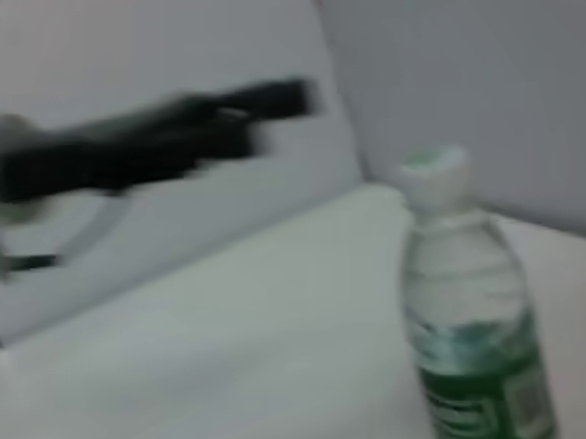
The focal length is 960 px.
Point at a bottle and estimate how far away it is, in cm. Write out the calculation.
Position in the image: (475, 353)
Endpoints: (411, 346), (533, 316)
Size in pixels = √((533 - 411)² + (346 - 316)²) = 126 px
Real size ≈ 5.7 cm
Distance = focal length × real size / size in pixels = 960 × 5.7 / 126 = 43.4 cm
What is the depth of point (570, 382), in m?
0.56
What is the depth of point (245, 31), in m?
0.91
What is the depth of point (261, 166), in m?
0.96
